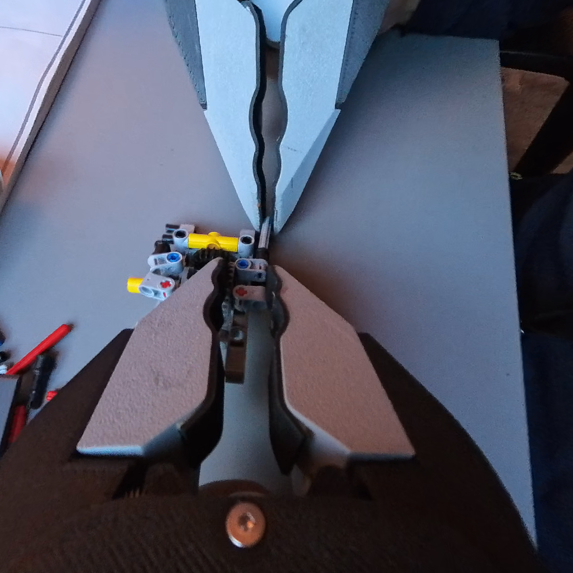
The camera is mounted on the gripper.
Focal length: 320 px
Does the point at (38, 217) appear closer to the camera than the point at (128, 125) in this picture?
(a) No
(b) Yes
b

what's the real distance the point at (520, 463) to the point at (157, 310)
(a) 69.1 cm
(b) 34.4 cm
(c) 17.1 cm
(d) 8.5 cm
c

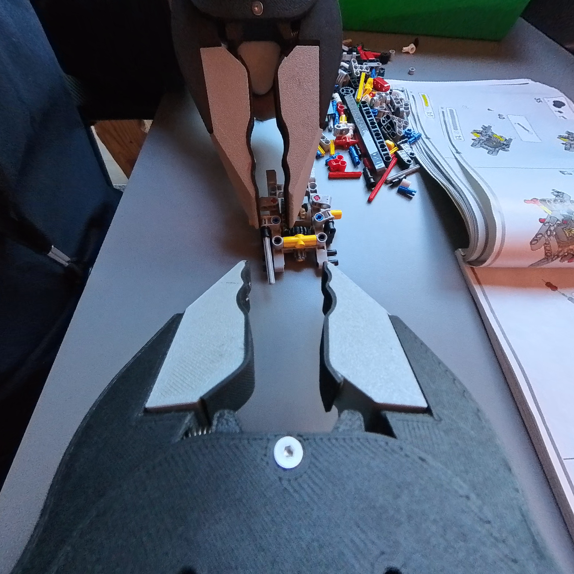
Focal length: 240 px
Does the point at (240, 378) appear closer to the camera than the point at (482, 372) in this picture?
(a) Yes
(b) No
a

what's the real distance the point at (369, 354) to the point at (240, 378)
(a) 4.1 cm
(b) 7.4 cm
a

